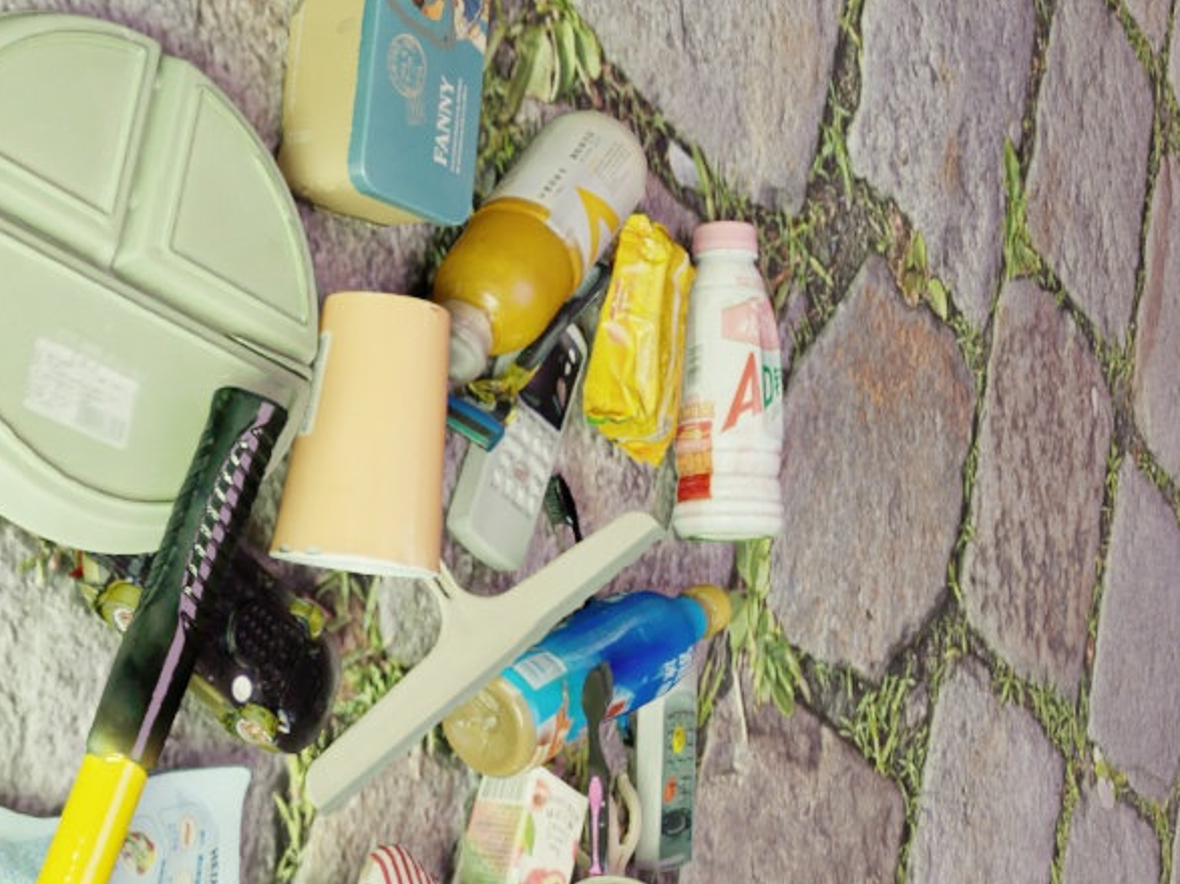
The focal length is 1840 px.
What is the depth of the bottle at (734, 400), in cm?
115.0
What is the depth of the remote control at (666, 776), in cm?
112.4
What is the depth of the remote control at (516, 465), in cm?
101.2
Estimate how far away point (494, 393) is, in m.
0.98
